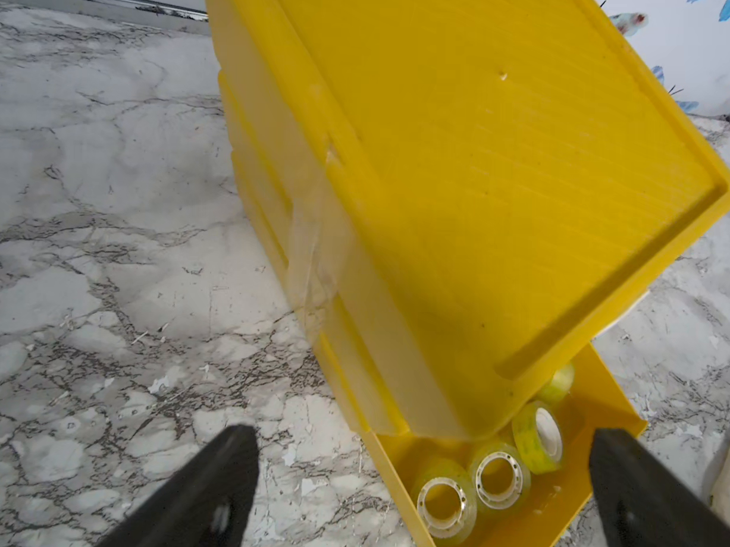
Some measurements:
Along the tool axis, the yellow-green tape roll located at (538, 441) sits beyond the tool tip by 13.5 cm.
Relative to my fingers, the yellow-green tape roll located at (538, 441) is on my right.
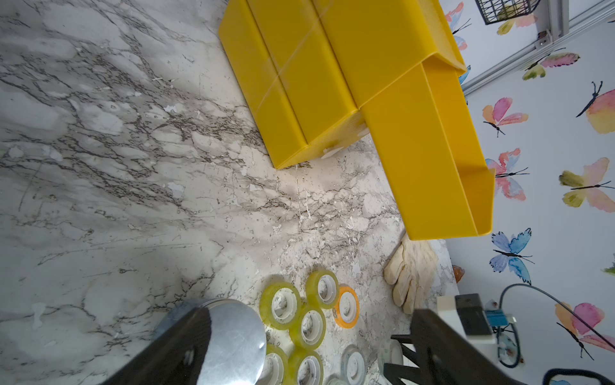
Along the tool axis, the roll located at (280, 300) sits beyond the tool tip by 11.7 cm.
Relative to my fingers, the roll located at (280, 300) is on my left.
